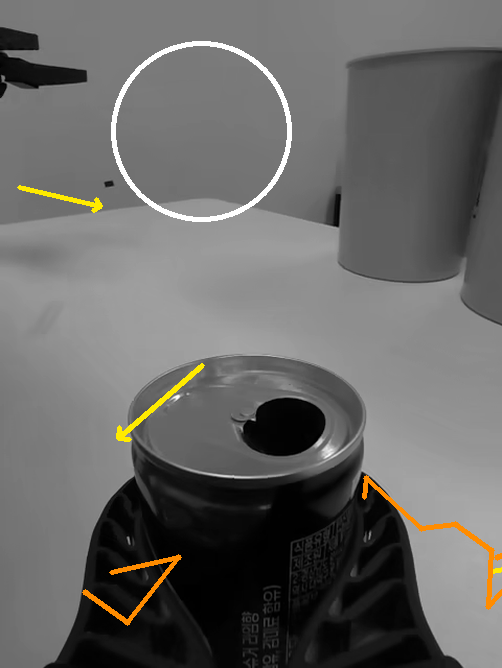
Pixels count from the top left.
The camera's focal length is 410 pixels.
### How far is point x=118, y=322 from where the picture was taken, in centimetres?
38.5

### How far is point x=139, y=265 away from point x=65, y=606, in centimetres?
43.6

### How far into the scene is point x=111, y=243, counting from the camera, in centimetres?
64.1

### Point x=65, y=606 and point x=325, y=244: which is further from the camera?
point x=325, y=244

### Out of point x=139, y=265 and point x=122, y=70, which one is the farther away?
point x=122, y=70

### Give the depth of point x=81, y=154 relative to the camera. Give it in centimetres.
127.7

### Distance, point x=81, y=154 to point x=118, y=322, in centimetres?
112.5

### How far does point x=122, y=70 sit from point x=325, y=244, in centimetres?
107.0

